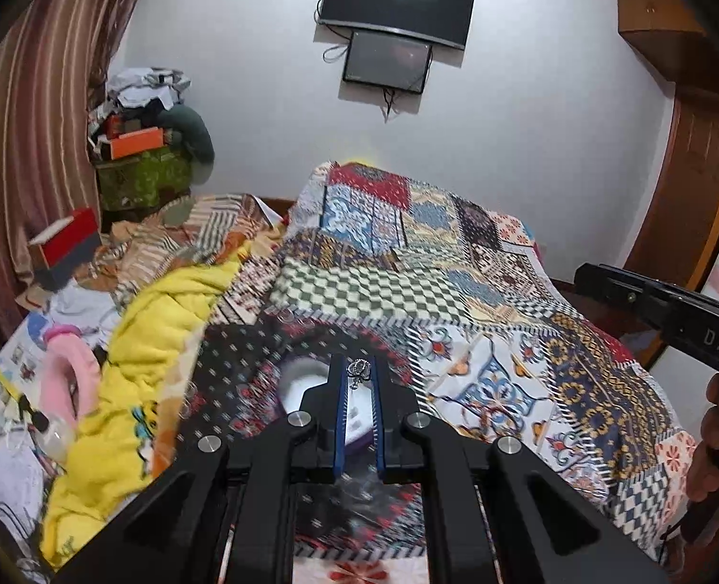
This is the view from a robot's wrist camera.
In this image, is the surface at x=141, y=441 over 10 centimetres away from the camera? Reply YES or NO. YES
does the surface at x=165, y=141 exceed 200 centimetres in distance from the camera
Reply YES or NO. NO
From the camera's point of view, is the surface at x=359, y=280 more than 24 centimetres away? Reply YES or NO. YES
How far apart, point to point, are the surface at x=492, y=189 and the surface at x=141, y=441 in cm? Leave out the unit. 180.1
